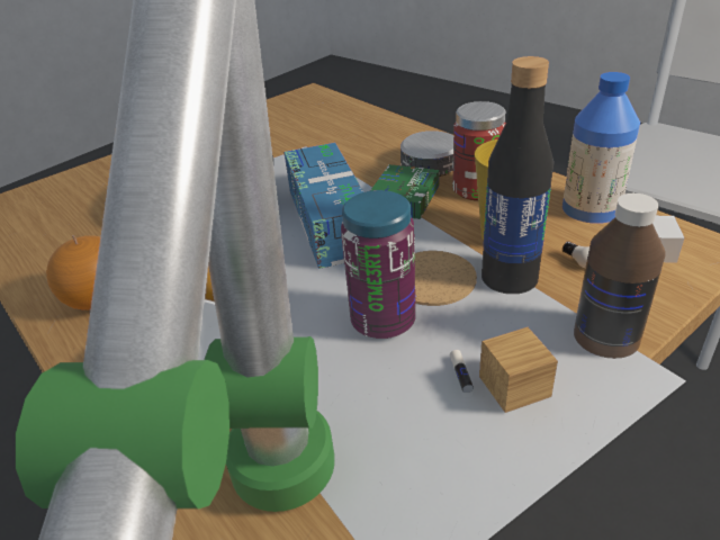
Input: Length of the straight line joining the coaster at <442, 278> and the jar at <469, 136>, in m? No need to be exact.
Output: Roughly 0.19 metres
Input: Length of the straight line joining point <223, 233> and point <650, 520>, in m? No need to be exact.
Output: Roughly 1.29 metres
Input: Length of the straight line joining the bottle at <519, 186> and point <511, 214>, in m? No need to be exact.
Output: Roughly 0.03 metres
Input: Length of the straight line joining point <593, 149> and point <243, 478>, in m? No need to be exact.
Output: Roughly 0.51 metres
